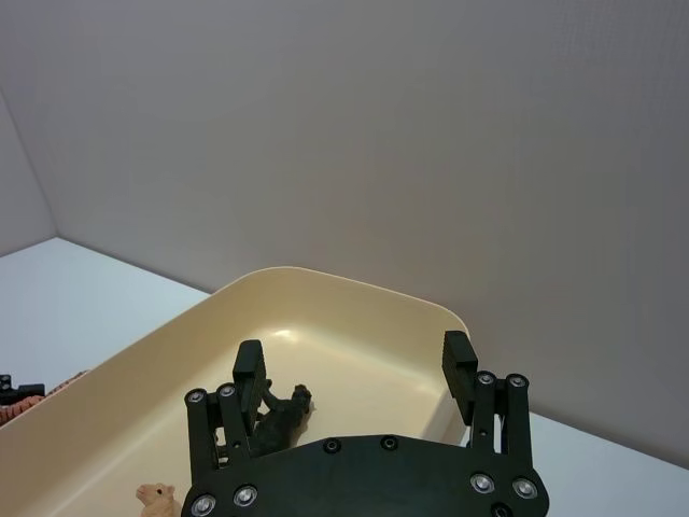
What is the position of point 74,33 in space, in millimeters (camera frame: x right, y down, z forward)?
(-314, -263, 491)

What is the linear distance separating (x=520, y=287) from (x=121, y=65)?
47.6 cm

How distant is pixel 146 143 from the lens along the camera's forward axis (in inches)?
19.99

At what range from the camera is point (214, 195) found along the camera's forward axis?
482mm

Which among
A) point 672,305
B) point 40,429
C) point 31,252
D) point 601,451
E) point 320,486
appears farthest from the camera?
point 31,252

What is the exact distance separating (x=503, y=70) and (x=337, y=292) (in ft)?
0.818

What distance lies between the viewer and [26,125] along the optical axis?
0.660 m

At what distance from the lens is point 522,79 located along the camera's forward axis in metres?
0.260

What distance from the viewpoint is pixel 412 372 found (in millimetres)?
402

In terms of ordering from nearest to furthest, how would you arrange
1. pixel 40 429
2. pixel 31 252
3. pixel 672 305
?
pixel 672 305
pixel 40 429
pixel 31 252

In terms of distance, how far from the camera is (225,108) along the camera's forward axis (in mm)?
411

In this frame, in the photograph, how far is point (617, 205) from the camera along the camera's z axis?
0.865 ft

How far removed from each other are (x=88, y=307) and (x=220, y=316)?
0.849 feet

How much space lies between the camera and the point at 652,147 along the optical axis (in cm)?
24.0

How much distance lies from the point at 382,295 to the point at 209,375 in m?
0.189

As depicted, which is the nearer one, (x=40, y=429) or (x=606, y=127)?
(x=606, y=127)

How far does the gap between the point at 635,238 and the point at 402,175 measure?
165 millimetres

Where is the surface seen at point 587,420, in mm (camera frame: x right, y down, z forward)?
(202, 133, 347)

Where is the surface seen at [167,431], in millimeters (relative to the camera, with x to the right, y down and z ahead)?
(-154, 151, 369)

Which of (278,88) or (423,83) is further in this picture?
(278,88)

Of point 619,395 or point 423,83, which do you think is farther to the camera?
point 619,395

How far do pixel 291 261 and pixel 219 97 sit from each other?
0.588 feet

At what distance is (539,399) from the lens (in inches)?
14.33
